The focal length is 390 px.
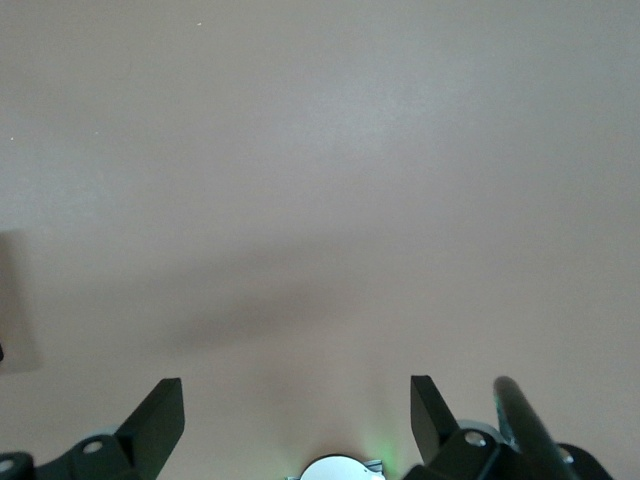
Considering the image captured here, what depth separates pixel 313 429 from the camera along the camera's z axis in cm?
71.9

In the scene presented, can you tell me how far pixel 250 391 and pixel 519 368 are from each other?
491 millimetres

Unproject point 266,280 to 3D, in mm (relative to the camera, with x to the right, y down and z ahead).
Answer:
(-97, 67, 670)

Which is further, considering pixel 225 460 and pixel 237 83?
pixel 225 460

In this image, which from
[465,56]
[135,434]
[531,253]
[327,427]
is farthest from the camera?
[327,427]

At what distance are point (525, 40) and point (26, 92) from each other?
0.799 meters

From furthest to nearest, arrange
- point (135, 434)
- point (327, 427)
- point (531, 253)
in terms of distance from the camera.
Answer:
point (327, 427)
point (531, 253)
point (135, 434)

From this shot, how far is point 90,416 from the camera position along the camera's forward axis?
0.716 metres

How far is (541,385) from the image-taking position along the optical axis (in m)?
0.702

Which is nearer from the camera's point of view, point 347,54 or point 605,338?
point 347,54

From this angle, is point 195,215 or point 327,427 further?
point 327,427

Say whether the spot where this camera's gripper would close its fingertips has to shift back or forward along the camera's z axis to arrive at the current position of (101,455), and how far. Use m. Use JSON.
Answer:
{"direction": "back", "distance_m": 0.064}

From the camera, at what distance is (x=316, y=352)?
0.692 metres

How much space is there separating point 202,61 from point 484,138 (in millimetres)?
469

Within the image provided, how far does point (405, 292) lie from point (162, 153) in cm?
47.1

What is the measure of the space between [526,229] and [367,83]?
0.361 m

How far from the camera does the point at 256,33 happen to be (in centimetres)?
60.1

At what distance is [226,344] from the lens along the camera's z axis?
690 mm

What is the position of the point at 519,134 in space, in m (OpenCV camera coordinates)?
(0.321, -0.174, 0.626)

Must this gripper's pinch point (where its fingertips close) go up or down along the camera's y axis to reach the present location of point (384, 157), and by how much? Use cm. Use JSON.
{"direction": "up", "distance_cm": 19.7}

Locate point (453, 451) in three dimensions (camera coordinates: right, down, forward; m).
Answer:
(0.034, 0.055, 0.101)

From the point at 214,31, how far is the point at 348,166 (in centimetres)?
29.7

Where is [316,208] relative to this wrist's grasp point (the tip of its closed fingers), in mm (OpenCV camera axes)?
(1, -115, 484)

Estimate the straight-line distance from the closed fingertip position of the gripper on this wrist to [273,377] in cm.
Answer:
57.4

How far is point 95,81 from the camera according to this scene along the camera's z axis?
0.614m

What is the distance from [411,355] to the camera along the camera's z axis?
27.28 inches

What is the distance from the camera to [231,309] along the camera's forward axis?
0.679m
